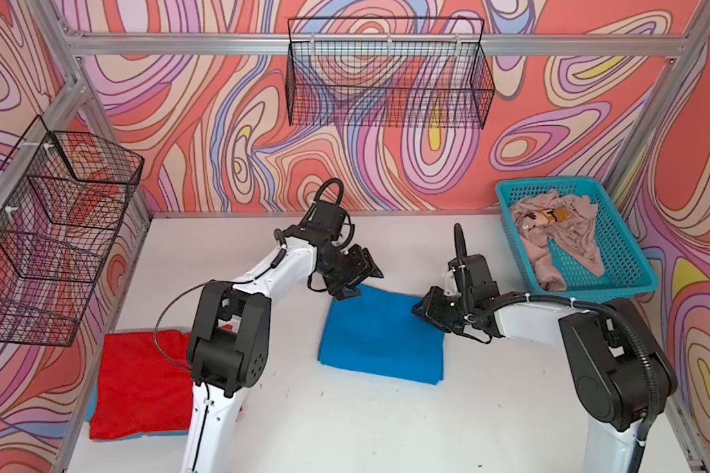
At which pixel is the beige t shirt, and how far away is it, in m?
(570, 221), 1.178 m
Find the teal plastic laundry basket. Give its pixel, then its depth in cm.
(572, 241), 117.5 cm
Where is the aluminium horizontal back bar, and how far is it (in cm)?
(78, 45), 90.7 cm
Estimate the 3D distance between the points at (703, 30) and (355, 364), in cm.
91.9
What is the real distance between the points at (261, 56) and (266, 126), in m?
0.158
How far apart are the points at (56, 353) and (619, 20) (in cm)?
126.7
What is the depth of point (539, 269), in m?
1.004
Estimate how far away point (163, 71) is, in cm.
98.2
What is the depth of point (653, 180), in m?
1.070
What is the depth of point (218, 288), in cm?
62.3
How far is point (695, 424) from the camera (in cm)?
93.4
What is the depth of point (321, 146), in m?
1.133
